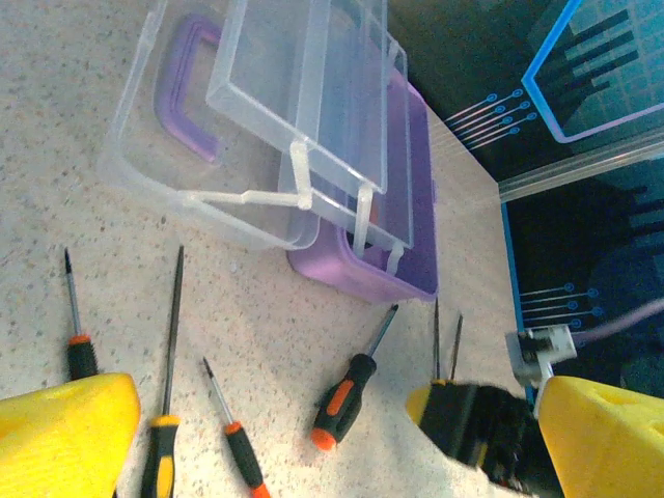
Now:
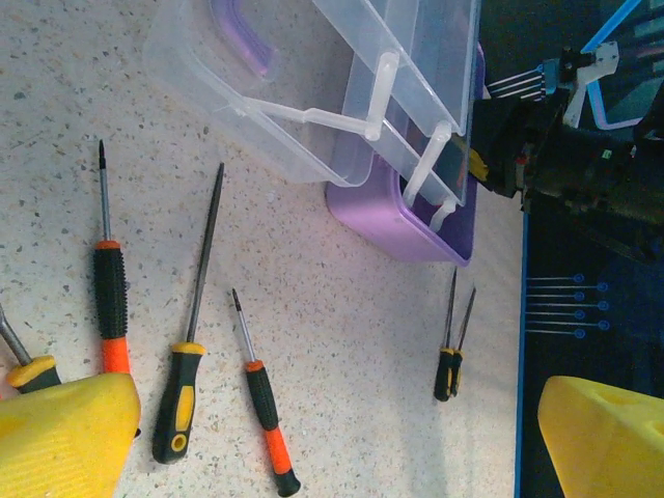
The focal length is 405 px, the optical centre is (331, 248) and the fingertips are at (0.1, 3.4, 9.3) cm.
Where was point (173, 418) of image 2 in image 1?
[154, 490]
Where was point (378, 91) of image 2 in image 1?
[298, 171]
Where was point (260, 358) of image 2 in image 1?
[239, 419]
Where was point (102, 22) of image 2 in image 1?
[59, 148]
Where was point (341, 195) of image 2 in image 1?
[300, 255]
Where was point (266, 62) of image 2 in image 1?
[212, 150]
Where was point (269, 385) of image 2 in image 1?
[249, 444]
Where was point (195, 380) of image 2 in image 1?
[174, 450]
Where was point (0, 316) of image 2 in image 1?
out of view
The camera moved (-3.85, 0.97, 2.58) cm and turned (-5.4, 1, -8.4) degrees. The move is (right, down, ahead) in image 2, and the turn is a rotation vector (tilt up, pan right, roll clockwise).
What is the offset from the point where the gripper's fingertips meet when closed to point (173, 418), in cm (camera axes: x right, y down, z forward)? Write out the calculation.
Match in image 1: (154, 490)
Lens distortion: small
Corrected for the turn = (154, 490) rotated by (5.4, -1, 8.4) degrees = (124, 415)
Shift in x = 124 - 173 = -49 px
Pixels from centre = 124 - 331 = -207 px
Depth = (focal length * move right - pixels from centre * move ahead) / shift = (405 * (-3.85) - (-207) * 2.58) / (-49) = (-1559.25 - (-534.06)) / (-49) = -1025.19 / (-49) = 20.9 cm
Right of the camera = (x - centre x) * depth / focal length = (173 - 331) * 20.9 / 405 = -8.2 cm
Down from the camera = (y - centre y) * depth / focal length = (418 - 248) * 20.9 / 405 = 8.8 cm
From the fingertips = (right, down, depth) - fingertips = (-8.2, 8.8, 20.9) - (0.1, 3.4, 9.3) = (-8.3, 5.4, 11.6) cm
Would closing now pinch that exact spot? no
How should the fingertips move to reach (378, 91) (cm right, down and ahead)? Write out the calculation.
Match in image 1: (298, 171)
Lens distortion: small
Corrected for the turn = (298, 171) rotated by (5.4, -1, 8.4) degrees = (305, 126)
Shift in x = 305 - 378 = -73 px
Pixels from centre = 305 - 331 = -26 px
Depth = (focal length * move right - pixels from centre * move ahead) / shift = (405 * (-3.85) - (-26) * 2.58) / (-73) = (-1559.25 - (-67.08)) / (-73) = -1492.17 / (-73) = 20.4 cm
Right of the camera = (x - centre x) * depth / focal length = (378 - 331) * 20.4 / 405 = 2.4 cm
Down from the camera = (y - centre y) * depth / focal length = (91 - 248) * 20.4 / 405 = -7.9 cm
From the fingertips = (right, down, depth) - fingertips = (2.4, -7.9, 20.4) - (0.1, 3.4, 9.3) = (2.3, -11.3, 11.1) cm
Would closing now pinch that exact spot? no
